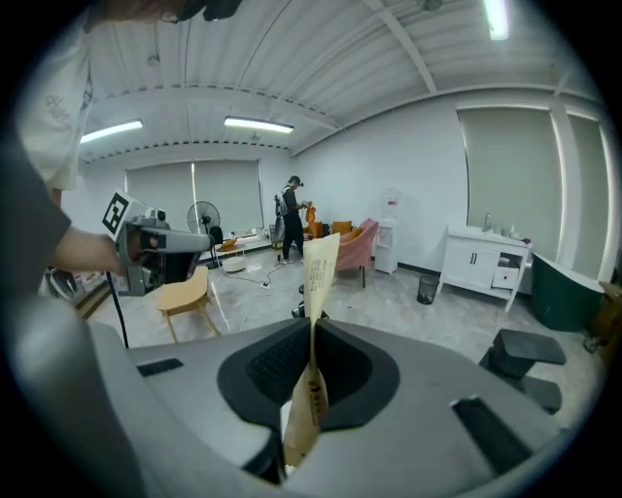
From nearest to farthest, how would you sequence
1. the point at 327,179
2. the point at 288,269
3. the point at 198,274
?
the point at 198,274
the point at 288,269
the point at 327,179

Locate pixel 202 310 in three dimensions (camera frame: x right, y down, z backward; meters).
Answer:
(-0.965, 0.584, -1.068)

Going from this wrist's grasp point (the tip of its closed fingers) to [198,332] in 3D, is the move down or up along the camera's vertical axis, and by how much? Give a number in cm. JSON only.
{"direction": "down", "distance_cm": 85.8}

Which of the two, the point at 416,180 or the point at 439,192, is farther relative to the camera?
the point at 416,180

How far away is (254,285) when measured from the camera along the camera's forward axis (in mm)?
2145

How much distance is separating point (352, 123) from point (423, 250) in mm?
2667

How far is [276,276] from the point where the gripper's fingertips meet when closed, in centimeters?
244.6

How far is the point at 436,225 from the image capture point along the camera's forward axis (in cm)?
180.1

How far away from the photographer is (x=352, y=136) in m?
2.575

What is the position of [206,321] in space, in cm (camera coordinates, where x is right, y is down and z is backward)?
(-118.2, 86.4, -134.4)

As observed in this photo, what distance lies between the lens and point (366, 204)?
272.3 cm

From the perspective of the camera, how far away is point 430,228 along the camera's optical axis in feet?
6.195

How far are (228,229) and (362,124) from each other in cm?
410.3

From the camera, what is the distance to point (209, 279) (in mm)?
2345

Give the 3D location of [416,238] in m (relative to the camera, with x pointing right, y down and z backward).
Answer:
(1.728, -0.107, -2.090)

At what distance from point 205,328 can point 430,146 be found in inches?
148.86

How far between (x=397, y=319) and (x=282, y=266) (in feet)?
7.261

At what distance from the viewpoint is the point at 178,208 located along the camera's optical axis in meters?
2.866

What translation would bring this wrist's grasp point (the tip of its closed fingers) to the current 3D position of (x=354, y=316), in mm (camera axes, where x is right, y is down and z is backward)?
(458, 686, -1290)

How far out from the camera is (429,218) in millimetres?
1873

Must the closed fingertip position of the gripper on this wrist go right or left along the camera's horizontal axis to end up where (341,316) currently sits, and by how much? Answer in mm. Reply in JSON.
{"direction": "right", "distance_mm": 329}

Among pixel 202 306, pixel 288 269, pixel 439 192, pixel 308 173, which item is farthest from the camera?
pixel 308 173

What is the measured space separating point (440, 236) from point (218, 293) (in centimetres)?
345.7

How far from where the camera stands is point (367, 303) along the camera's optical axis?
1.576 metres

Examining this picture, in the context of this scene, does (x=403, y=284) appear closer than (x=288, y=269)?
Yes

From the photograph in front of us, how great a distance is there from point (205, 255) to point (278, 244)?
1.955m

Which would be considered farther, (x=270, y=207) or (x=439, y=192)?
(x=270, y=207)
